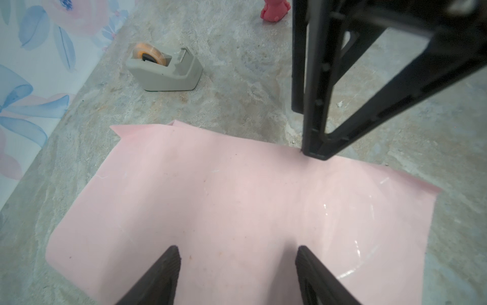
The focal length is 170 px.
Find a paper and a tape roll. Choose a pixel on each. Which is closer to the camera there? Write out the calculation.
Paper: pixel (237, 199), depth ≈ 12.3 cm
Tape roll: pixel (142, 49), depth ≈ 26.4 cm
Depths: 12.3 < 26.4
Closer: paper
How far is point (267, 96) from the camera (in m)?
0.243
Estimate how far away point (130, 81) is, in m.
0.342
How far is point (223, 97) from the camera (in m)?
0.264
